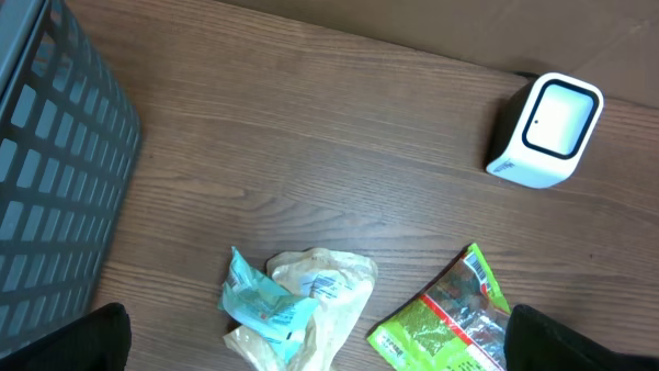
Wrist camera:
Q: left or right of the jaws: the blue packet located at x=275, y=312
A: Left
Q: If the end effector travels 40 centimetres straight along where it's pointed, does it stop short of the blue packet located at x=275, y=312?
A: No
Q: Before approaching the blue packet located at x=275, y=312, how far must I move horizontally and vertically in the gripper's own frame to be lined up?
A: 3.9 centimetres to the left; 19.8 centimetres down
